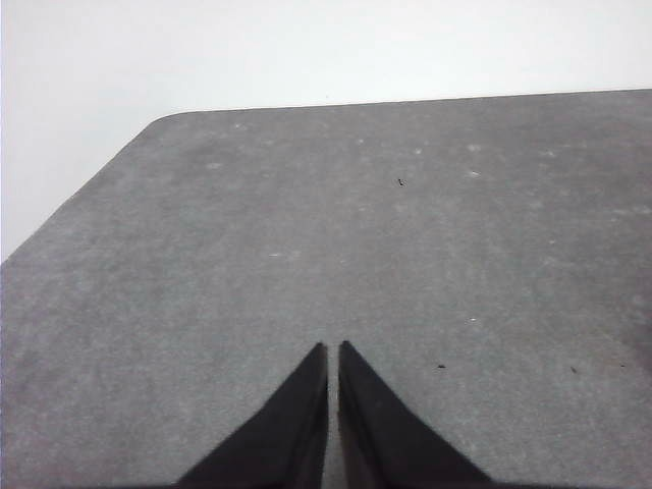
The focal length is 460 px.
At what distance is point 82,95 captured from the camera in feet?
2.295

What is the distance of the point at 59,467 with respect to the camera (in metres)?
0.227

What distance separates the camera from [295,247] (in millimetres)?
382

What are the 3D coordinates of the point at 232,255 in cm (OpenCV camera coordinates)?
(-8.2, 0.8, 37.7)

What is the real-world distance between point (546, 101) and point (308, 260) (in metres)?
0.492

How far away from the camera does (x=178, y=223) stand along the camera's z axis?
0.426m

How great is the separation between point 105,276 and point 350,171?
0.264 m

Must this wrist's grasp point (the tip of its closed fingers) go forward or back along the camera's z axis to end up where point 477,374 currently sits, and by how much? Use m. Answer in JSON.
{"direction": "forward", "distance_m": 0.139}

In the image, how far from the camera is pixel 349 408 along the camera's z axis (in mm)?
95

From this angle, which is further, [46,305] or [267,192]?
[267,192]

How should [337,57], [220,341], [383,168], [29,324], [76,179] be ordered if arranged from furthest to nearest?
[76,179] > [337,57] > [383,168] > [29,324] > [220,341]

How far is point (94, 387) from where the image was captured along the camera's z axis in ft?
0.883

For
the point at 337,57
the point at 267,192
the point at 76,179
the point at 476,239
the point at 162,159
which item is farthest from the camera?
the point at 76,179

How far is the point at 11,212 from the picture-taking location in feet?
2.620

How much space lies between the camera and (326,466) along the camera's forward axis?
0.222 metres

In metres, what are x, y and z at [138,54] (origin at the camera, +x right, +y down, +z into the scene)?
(-0.282, -0.275, 0.670)

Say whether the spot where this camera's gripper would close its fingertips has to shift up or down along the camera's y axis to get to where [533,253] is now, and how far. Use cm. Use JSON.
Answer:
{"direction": "up", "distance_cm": 2.4}

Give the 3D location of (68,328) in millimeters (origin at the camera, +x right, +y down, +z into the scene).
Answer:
(-178, 56, 314)

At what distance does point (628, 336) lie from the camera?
281 mm

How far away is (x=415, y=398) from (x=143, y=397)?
0.151m

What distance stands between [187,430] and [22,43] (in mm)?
677

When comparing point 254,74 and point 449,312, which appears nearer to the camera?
point 449,312

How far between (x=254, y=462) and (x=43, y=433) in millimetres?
233

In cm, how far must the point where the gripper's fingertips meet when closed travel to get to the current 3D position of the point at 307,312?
19.2

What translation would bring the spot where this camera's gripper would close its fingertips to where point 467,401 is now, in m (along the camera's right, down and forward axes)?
(0.070, 0.054, 0.124)

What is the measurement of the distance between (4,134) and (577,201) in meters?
0.810

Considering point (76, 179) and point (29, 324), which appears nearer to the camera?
point (29, 324)
